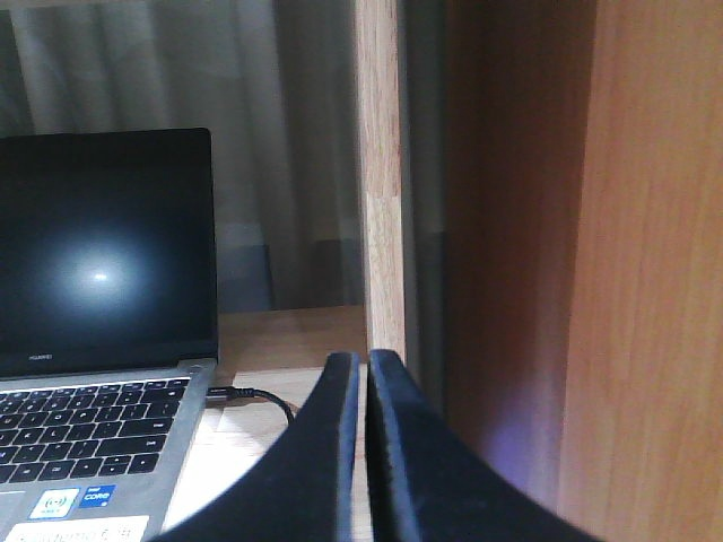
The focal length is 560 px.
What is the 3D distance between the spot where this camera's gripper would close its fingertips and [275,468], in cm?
6.2

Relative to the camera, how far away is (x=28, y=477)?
0.376 metres

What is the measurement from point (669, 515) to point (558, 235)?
16.1cm

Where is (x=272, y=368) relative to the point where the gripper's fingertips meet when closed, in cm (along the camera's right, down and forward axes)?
(-8.6, 7.7, 40.5)

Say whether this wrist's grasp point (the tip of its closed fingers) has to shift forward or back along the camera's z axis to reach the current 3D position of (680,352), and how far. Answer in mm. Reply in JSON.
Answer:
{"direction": "forward", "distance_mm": 160}

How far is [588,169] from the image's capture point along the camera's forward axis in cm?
33.5

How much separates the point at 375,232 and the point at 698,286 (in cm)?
15.9

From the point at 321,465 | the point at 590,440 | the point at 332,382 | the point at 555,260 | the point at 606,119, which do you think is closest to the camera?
the point at 321,465

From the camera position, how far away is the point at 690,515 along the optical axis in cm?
30.2

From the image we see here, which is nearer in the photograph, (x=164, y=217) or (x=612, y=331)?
(x=612, y=331)

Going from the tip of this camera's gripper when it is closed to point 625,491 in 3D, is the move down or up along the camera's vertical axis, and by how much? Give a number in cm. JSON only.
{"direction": "down", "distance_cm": 10.5}

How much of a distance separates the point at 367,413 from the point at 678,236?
22.5cm

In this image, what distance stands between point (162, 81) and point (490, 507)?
0.639 meters

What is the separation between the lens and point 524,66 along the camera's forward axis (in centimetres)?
43.8

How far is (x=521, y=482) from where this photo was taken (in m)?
0.556

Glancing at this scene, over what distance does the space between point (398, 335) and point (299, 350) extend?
0.266m

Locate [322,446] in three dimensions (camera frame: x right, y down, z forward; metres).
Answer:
(-0.005, 0.022, 0.065)

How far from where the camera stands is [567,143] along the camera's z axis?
35.5cm

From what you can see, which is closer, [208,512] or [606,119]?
[208,512]

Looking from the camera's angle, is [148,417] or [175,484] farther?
[148,417]

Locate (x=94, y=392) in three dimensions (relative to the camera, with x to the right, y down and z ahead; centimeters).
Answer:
(-22.6, 11.5, 46.9)

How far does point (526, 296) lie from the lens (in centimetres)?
47.9

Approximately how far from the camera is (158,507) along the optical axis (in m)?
0.365

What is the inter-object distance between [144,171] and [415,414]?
20.17 inches

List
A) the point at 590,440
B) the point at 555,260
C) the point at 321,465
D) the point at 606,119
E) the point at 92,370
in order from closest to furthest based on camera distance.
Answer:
the point at 321,465 → the point at 606,119 → the point at 590,440 → the point at 555,260 → the point at 92,370

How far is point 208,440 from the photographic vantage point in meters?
0.434

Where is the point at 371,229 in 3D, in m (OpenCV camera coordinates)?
(0.003, -0.013, 0.291)
